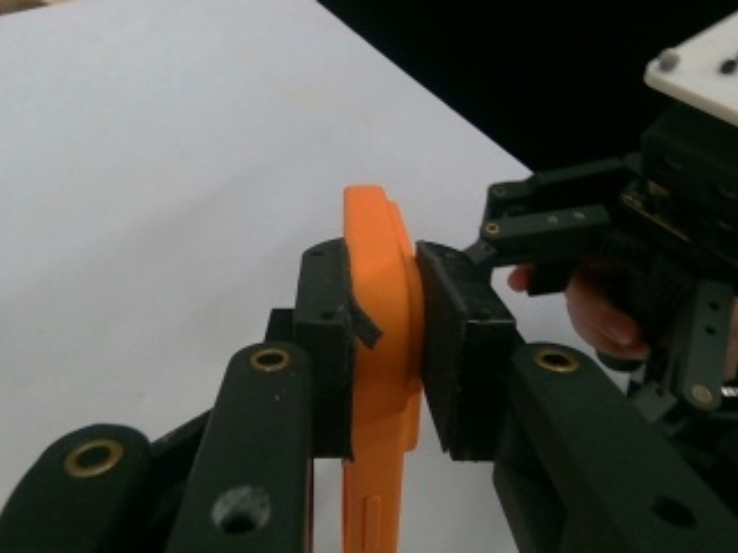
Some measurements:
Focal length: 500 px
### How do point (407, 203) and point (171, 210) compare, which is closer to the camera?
point (171, 210)

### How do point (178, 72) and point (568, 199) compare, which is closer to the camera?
point (568, 199)

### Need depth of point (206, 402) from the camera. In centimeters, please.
23.7cm

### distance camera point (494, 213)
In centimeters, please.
21.2cm

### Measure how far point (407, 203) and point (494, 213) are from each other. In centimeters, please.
18.4cm

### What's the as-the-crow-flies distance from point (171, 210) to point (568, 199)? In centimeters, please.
21.3cm

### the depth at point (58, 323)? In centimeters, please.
22.3cm

